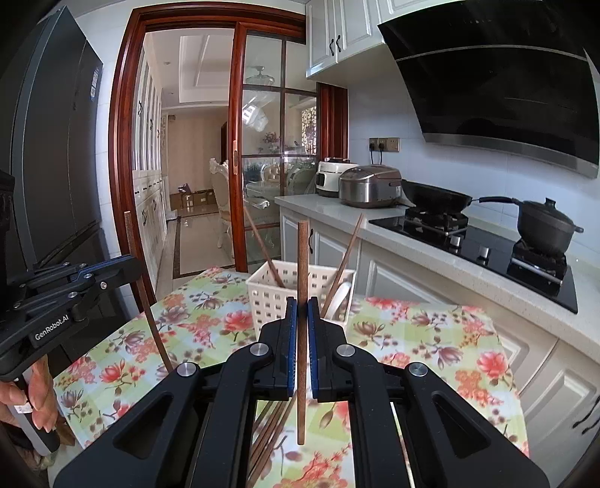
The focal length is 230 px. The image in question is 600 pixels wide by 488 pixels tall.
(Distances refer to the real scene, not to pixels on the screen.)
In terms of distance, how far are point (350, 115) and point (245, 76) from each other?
0.82 metres

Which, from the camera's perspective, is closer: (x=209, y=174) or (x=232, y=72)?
(x=232, y=72)

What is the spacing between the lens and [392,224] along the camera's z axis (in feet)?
2.69

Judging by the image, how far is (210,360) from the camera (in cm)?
35.5

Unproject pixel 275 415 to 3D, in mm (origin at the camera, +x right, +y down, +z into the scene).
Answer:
(-37, 233, 260)

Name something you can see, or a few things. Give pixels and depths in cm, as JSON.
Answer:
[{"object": "floral cloth", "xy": [431, 338], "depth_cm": 39.3}, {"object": "white perforated utensil basket", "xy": [274, 297], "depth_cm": 32.0}]

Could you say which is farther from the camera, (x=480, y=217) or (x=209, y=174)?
(x=209, y=174)

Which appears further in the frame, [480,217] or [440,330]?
[480,217]

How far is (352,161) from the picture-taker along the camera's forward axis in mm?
1617

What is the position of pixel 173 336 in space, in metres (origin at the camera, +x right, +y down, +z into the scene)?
(-0.263, 0.181, 0.400)

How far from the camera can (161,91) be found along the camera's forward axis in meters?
2.64

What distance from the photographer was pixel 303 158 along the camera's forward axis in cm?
166.3

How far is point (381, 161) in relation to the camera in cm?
136.7

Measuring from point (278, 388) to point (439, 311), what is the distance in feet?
1.77

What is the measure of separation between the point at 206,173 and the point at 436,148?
5.66 meters

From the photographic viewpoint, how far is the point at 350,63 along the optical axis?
0.98 meters

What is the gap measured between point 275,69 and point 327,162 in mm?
833

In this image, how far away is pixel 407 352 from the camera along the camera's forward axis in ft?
1.21
